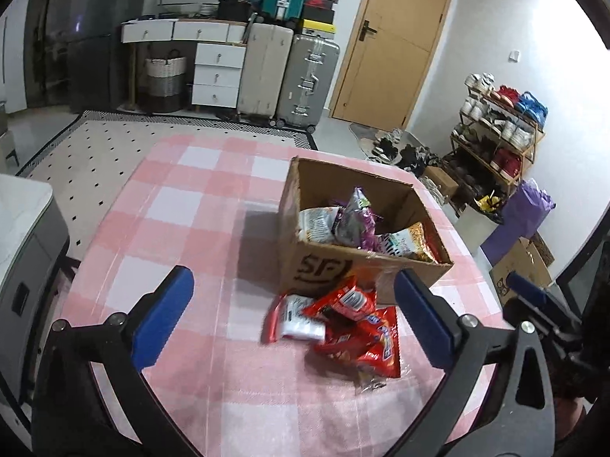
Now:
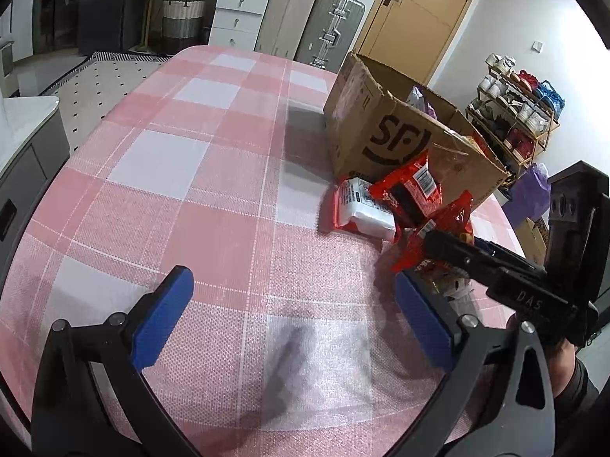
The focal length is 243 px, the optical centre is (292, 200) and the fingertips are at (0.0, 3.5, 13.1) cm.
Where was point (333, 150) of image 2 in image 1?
[280, 261]
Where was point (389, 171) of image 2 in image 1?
[323, 287]
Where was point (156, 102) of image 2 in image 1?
[132, 221]
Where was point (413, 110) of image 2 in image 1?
[330, 248]
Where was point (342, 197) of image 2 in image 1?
[280, 314]
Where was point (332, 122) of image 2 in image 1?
[279, 232]
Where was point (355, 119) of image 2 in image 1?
[288, 248]
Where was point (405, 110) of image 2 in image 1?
[322, 250]
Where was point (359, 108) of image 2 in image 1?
[288, 240]
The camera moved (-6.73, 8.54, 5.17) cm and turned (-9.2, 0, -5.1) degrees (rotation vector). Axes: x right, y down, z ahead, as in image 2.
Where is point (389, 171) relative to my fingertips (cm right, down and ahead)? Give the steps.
In image 1: (323, 287)
Lens distortion: too large to triangulate
Depth by eye ≈ 22.2 cm
Right of the camera ≈ 9.4 cm
Down from the camera ≈ -2.8 cm
Offset = (right, down, depth) − fingertips = (9.4, -2.8, 22.2) − (0.0, 3.5, 13.1) = (9.4, -6.3, 9.1) cm
Between the fingers? no
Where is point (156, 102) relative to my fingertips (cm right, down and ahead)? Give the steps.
In image 1: (132, 221)
Lens distortion: too large to triangulate
Depth by eye ≈ 25.1 cm
Right of the camera ≈ -17.1 cm
Down from the camera ≈ -12.3 cm
Offset = (right, down, depth) − fingertips = (-17.1, -12.3, 25.1) − (0.0, 3.5, 13.1) = (-17.1, -15.8, 12.0) cm
Between the fingers? no
